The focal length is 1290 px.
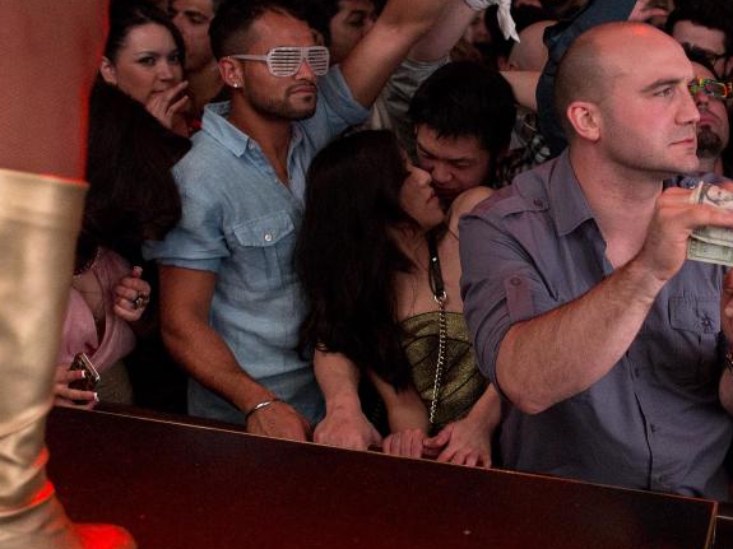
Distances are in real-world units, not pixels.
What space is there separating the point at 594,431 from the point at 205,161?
105 cm

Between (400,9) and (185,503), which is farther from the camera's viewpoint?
(400,9)

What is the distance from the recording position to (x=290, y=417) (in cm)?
245

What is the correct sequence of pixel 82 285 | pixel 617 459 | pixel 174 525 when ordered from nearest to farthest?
pixel 174 525 < pixel 617 459 < pixel 82 285

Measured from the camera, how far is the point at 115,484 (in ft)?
4.73

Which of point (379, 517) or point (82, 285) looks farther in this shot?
point (82, 285)

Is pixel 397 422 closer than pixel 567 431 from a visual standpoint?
No

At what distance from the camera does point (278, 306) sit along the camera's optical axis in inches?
107

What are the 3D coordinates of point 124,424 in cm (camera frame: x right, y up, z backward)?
(-31, -19, -167)

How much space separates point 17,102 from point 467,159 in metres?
2.05

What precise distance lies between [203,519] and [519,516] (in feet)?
1.13

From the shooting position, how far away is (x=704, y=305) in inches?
82.8

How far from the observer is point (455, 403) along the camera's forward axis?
8.31 ft

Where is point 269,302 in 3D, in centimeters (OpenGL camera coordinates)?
(-20, -6, -272)

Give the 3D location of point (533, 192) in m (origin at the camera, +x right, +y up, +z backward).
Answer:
(0.28, 0.14, -2.18)

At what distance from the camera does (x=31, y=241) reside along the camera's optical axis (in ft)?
3.22

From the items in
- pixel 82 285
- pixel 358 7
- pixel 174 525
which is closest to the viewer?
pixel 174 525

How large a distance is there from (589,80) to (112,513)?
3.92 ft

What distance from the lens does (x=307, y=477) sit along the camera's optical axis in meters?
1.49

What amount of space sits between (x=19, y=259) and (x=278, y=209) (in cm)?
175

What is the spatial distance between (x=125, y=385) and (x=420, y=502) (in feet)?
4.33

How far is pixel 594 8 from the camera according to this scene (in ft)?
9.43

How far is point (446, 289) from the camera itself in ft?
8.49
